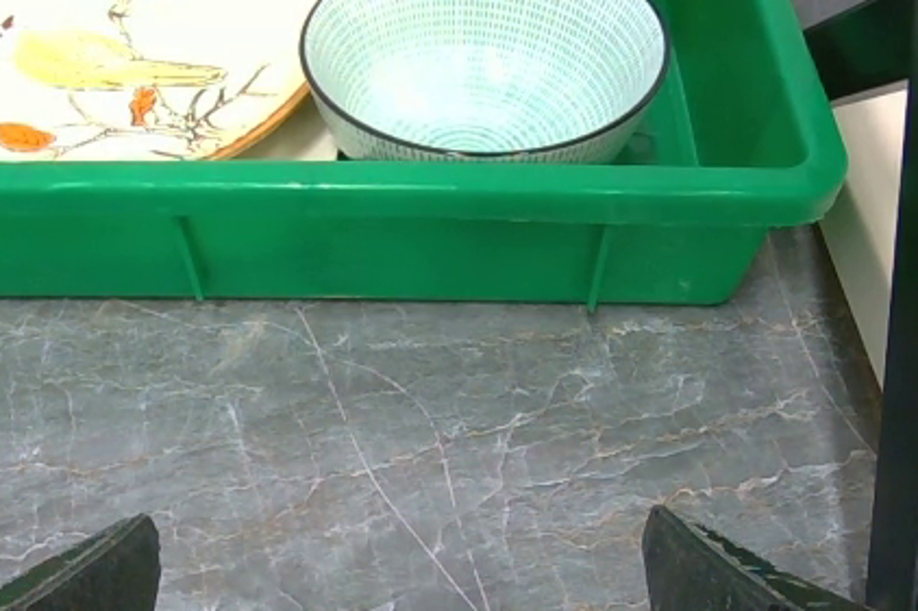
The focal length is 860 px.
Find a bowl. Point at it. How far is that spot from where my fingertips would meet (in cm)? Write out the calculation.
Where the fingertips would meet: at (400, 536), depth ~ 14.9 cm
Bowl: at (484, 46), depth ~ 30.2 cm
Ahead = object depth - fingertip depth = 30.2 - 14.9 = 15.3 cm
Right of the fingertips ~ 2.8 cm
Down from the fingertips ~ -15.5 cm
Straight-line distance = sqrt(ahead**2 + right**2 + down**2) = sqrt(15.3**2 + 2.8**2 + (-15.5)**2) = 22.0 cm
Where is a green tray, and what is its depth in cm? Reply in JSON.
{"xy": [270, 190], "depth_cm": 22.8}
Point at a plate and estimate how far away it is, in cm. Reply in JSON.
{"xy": [75, 25], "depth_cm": 33.5}
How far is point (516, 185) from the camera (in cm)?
22.4
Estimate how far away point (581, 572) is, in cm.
23.0
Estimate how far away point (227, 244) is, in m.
0.254
